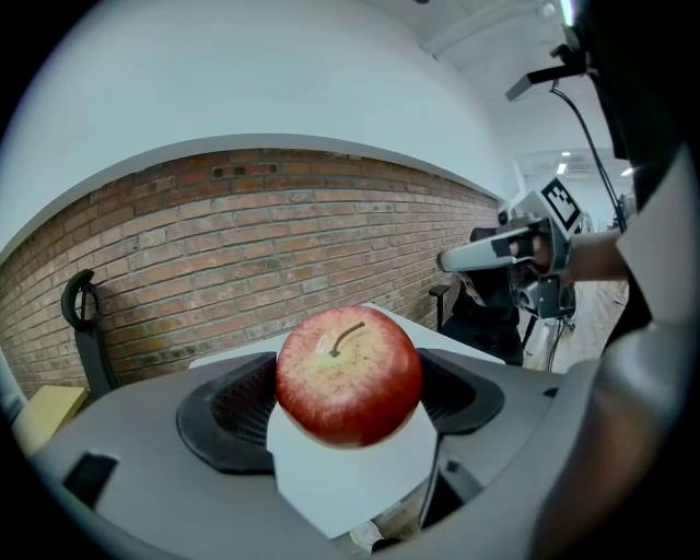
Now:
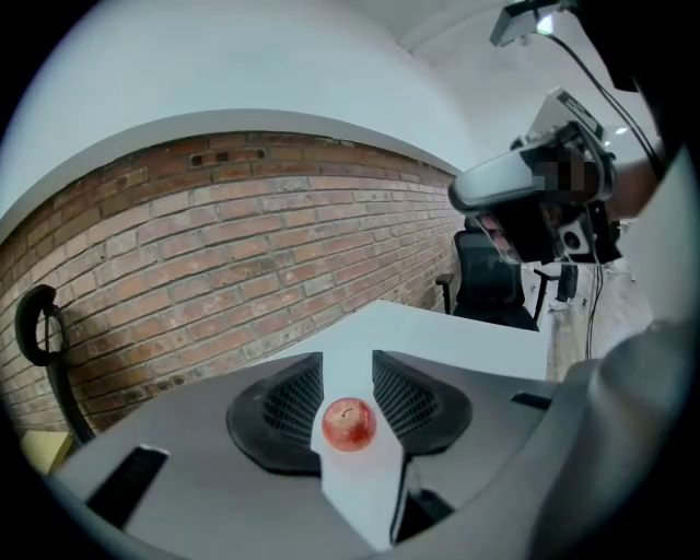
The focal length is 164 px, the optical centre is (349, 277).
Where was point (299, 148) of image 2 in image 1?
[308, 162]
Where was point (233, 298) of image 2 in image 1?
[242, 289]
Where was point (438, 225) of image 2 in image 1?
[442, 237]
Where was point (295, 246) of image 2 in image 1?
[297, 251]
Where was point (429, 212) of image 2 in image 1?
[434, 223]
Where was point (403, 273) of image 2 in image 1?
[397, 281]
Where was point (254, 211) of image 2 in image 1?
[264, 219]
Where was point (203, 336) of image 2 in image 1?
[216, 317]
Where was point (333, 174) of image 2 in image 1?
[337, 187]
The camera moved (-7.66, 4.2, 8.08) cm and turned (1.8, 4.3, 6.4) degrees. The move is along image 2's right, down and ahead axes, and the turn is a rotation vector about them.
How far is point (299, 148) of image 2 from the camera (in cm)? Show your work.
In image 1: (308, 162)
Lens distortion: too large to triangulate
Depth ≈ 47.3 cm
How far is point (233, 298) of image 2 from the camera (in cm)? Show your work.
In image 1: (242, 289)
Lens distortion: too large to triangulate
Depth ≈ 40.3 cm
